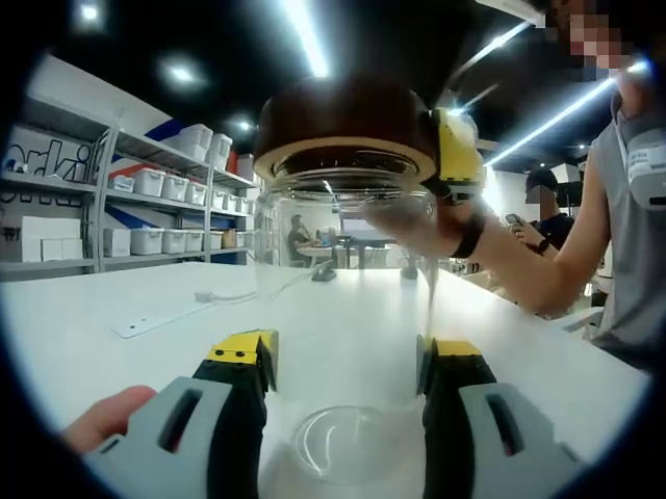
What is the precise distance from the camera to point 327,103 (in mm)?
74

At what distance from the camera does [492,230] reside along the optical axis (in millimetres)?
180

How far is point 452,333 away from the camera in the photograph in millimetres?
267

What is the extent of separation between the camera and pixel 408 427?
0.113 meters

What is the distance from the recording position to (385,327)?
0.330 meters

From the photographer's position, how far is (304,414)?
14.3 centimetres

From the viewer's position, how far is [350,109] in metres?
0.073

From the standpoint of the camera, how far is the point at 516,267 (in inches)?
7.02
